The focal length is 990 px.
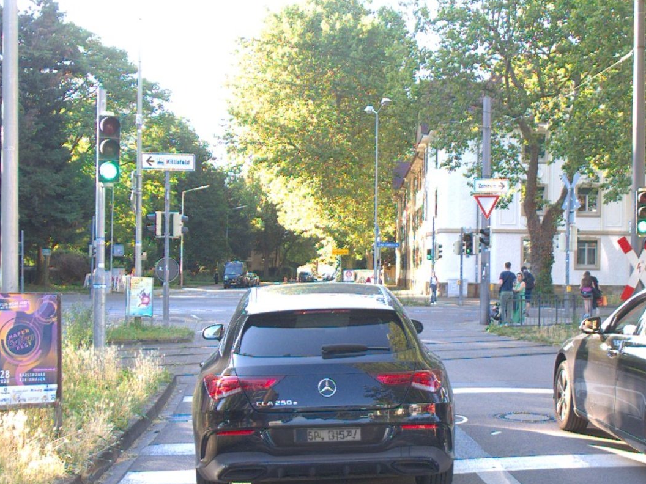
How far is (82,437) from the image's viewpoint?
7.74 m

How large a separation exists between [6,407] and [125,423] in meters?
1.53

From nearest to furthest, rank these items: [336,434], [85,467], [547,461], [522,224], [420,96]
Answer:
[336,434]
[85,467]
[547,461]
[420,96]
[522,224]

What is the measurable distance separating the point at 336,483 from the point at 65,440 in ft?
8.67

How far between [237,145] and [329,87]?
8.15 m

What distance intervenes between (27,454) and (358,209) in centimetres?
6075

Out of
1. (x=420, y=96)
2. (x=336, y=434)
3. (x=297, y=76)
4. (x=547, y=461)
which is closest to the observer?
(x=336, y=434)

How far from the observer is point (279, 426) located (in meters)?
5.84

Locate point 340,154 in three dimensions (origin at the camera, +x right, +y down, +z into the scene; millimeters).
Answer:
(1132, -5399, 63870)

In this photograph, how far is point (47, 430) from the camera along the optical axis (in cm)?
784

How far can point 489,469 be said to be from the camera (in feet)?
25.0

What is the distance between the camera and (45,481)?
6275 mm

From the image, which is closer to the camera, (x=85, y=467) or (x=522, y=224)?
(x=85, y=467)

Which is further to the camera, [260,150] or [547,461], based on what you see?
[260,150]

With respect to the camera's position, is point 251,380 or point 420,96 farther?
point 420,96

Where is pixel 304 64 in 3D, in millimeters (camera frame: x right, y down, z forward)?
(-1160, -10597, 62073)

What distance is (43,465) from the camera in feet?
21.6

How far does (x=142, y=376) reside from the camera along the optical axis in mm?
11135

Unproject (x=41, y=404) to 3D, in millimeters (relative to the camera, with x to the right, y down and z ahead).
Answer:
(-2269, 1253, 7956)

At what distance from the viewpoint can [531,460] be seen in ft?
26.1

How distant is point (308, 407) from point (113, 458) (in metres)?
2.84

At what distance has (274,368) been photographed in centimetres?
594

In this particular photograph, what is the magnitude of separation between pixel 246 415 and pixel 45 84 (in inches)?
2235
